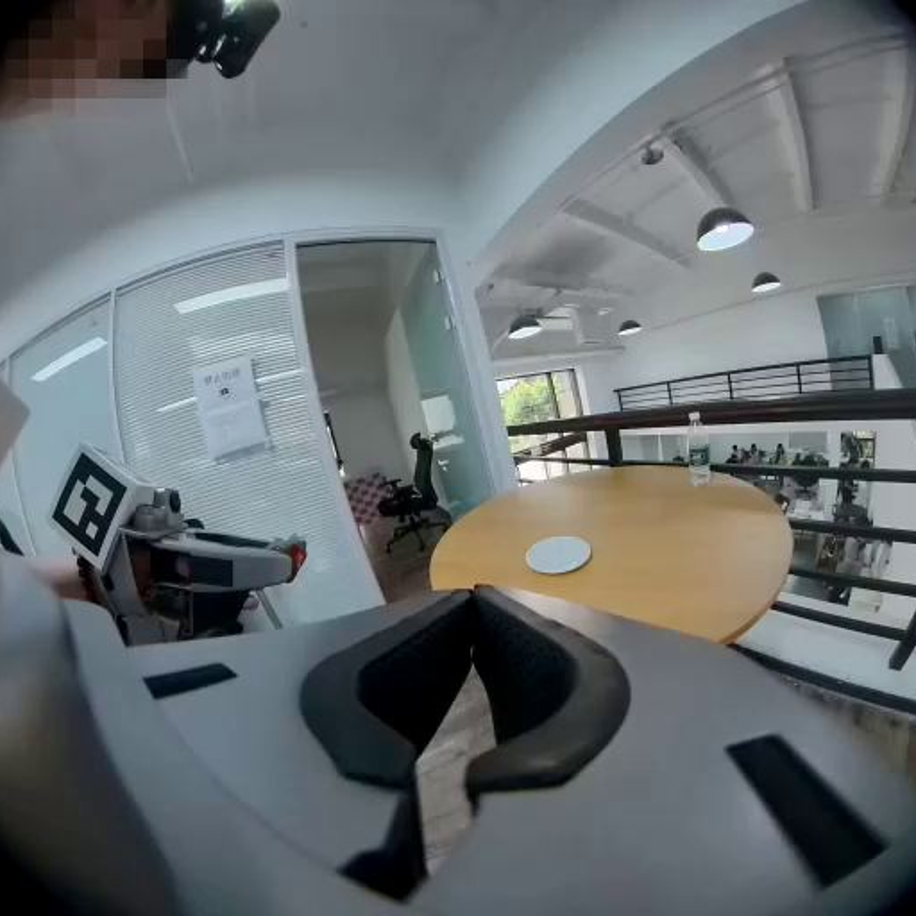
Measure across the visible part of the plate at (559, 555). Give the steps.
Real span ≈ 15.4 cm
Edge pixels: (526, 556), (591, 556)
Span in pixels = 591 - 526 = 65 px
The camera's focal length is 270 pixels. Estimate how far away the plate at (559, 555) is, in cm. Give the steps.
Distance = focal length * real span / span in pixels = 270 * 15.4 / 65 = 64.0 cm
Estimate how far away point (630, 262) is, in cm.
426.4
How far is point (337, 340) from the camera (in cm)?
384.4
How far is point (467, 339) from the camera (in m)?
1.657
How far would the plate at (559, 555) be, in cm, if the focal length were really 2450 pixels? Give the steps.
Distance = focal length * real span / span in pixels = 2450 * 15.4 / 65 = 580.5 cm
